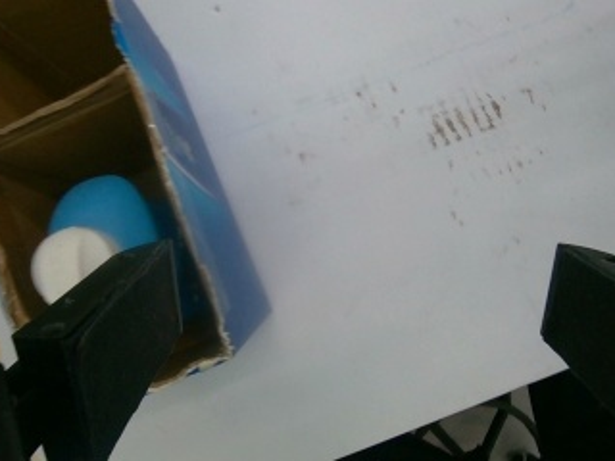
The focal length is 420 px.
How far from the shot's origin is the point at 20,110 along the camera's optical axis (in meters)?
0.283

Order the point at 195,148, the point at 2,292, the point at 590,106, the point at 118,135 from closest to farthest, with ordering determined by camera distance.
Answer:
the point at 2,292
the point at 118,135
the point at 195,148
the point at 590,106

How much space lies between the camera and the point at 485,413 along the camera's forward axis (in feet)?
3.075

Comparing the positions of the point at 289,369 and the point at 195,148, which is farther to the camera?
the point at 289,369

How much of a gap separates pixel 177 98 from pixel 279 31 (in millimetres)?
123

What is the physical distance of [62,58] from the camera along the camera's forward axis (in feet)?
1.073

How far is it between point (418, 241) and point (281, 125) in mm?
158

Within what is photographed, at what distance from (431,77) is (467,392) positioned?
281mm

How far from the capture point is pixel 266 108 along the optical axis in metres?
0.372

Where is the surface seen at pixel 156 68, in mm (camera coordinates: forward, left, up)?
(277, 99, 107)

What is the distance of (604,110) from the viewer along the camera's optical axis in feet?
1.212

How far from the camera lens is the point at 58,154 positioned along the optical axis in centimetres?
25.7

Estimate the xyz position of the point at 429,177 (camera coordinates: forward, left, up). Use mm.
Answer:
(368, -109, 47)

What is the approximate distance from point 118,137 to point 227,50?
151mm

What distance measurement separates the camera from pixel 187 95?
37.3cm

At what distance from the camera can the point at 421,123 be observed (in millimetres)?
370

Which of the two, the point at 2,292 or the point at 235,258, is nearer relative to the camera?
the point at 2,292
